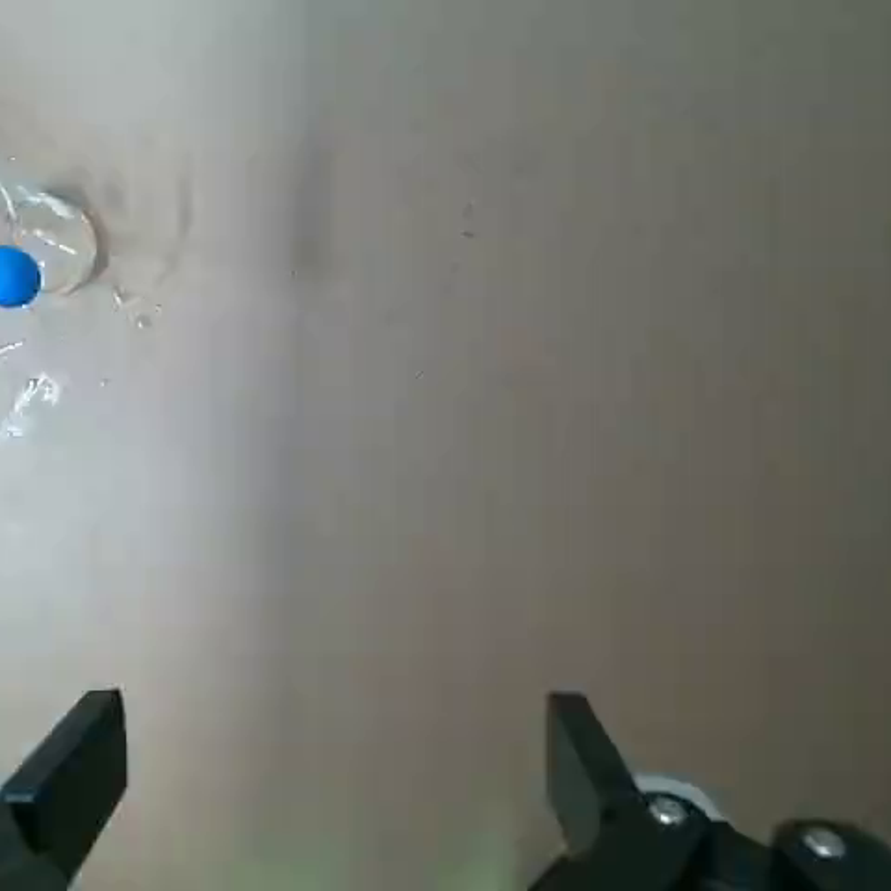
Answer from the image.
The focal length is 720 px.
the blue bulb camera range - 16 in.
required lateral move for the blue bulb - Left.
